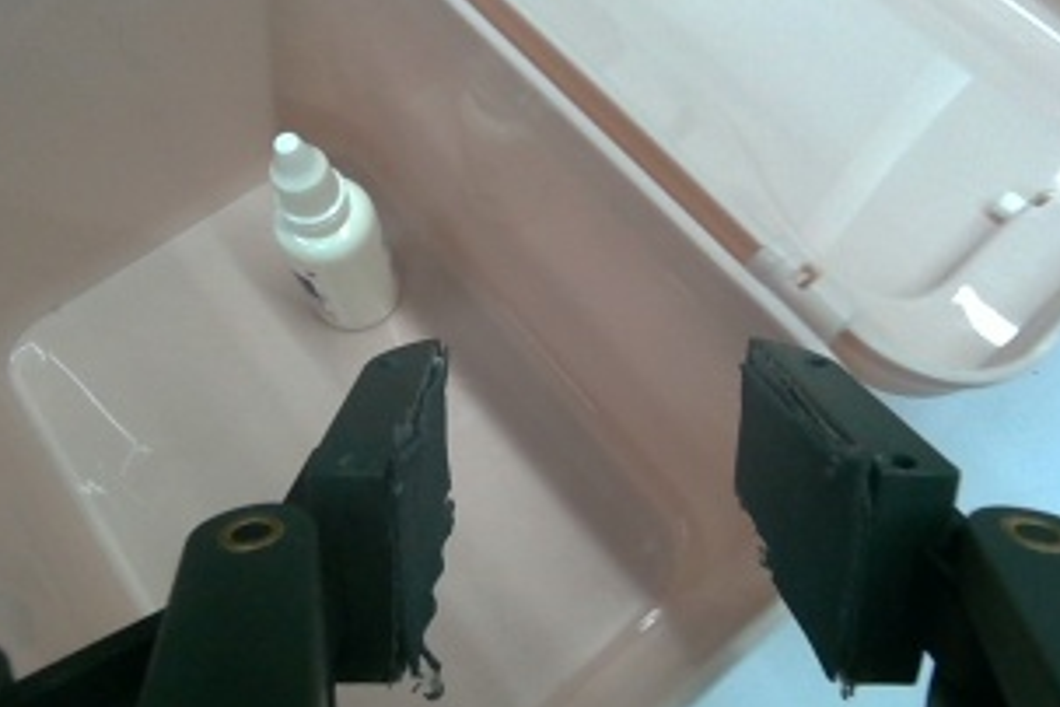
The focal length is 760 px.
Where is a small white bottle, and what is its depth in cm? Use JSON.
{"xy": [327, 232], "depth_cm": 21.4}
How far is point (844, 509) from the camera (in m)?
0.073
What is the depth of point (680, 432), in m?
0.202
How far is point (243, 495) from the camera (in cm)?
24.3
